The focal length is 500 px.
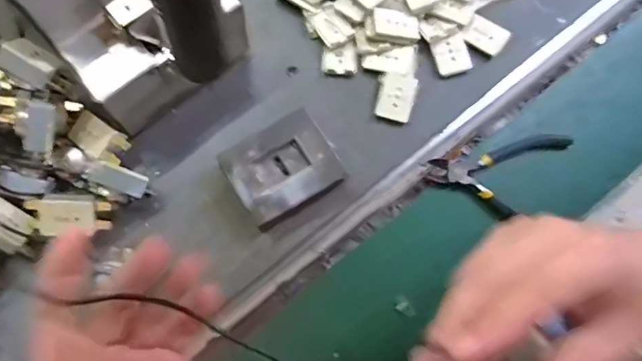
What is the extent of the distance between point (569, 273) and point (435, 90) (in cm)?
22.7

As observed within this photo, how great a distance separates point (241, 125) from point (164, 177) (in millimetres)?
77

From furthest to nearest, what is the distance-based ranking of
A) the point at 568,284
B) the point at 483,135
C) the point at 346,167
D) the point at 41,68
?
the point at 483,135 → the point at 346,167 → the point at 41,68 → the point at 568,284

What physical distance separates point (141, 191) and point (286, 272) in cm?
13.7

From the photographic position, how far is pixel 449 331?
0.223 meters

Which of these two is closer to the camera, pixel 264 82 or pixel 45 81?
pixel 45 81

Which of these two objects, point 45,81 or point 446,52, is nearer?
point 45,81

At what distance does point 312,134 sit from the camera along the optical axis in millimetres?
387

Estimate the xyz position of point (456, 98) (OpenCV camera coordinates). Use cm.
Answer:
(11.0, -6.8, 43.1)

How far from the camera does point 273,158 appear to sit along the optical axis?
394mm

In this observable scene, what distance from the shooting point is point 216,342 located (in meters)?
0.405

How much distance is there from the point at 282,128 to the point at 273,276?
0.399ft

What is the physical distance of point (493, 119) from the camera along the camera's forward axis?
1.570ft

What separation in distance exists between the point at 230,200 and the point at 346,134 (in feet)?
0.361

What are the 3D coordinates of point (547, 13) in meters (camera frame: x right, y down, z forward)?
(0.193, -0.146, 0.457)

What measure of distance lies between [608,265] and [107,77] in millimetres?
310

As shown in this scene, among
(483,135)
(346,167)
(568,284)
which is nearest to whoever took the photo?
(568,284)

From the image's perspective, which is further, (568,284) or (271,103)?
(271,103)

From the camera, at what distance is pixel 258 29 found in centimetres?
42.9

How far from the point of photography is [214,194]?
15.57 inches

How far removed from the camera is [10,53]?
0.326 metres

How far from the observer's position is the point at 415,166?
44.4 cm

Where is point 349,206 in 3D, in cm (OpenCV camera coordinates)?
(2.2, 2.2, 42.7)
